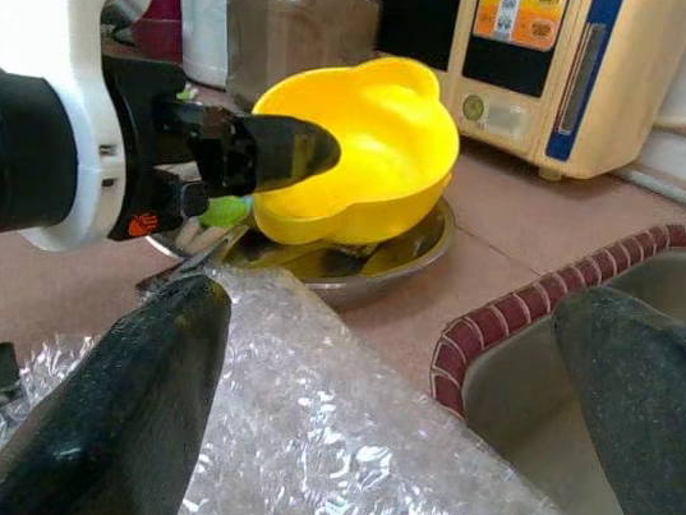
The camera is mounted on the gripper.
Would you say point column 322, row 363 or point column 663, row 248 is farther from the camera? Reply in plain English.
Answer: Point column 663, row 248 is farther.
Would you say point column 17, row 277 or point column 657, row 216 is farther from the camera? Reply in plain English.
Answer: Point column 657, row 216 is farther.
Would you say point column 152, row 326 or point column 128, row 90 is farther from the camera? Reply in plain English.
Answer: Point column 128, row 90 is farther.
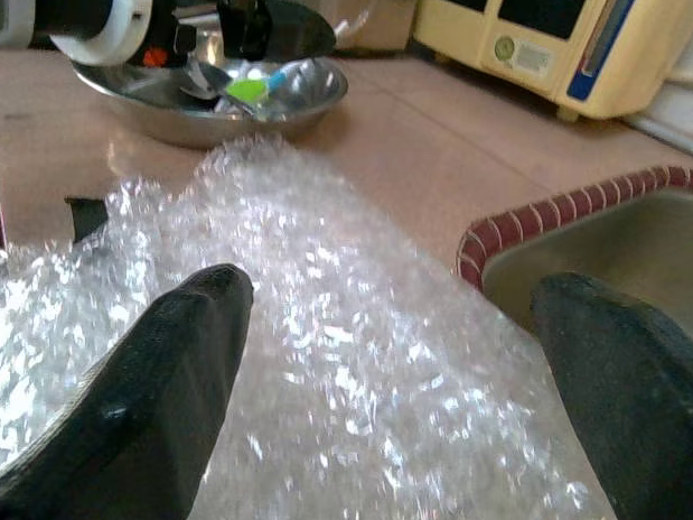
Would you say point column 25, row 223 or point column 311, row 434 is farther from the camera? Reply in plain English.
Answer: Point column 25, row 223 is farther.
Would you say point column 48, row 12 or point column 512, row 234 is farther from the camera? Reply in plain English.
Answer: Point column 512, row 234 is farther.
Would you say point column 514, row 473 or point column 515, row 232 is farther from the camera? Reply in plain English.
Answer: Point column 515, row 232 is farther.
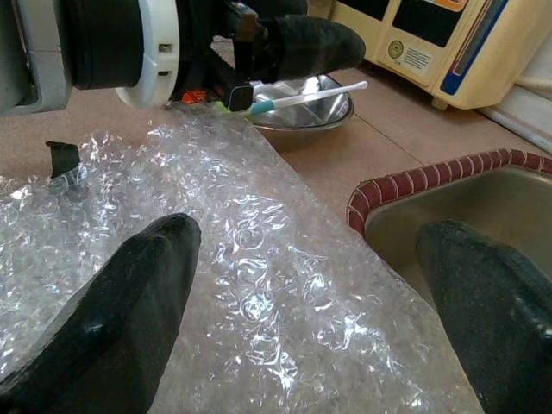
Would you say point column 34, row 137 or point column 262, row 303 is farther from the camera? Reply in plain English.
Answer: Point column 34, row 137 is farther.
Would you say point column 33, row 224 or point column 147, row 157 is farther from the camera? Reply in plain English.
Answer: Point column 147, row 157 is farther.
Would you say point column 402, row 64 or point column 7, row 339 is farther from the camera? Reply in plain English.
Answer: Point column 402, row 64 is farther.
